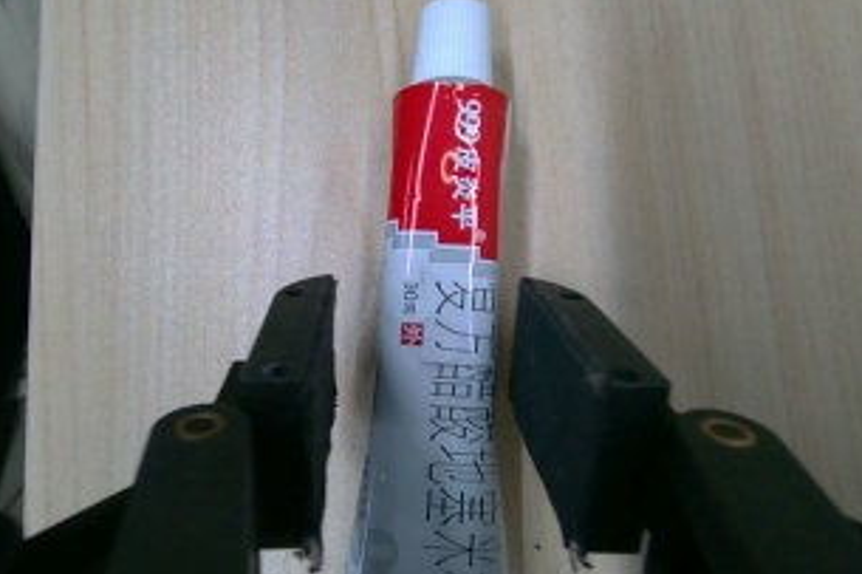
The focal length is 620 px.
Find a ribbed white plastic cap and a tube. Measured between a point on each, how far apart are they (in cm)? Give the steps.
Ribbed white plastic cap: at (453, 26), depth ≈ 11.3 cm
Tube: at (428, 552), depth ≈ 10.1 cm
Gap across the image ≈ 9.2 cm
Depth gap = 11.3 - 10.1 = 1.2 cm
Total distance = sqrt(gap across the image^2 + depth gap^2) = sqrt(9.2^2 + 1.2^2) = 9.3 cm
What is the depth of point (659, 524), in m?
0.067
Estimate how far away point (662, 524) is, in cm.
6.6
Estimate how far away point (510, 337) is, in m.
0.106
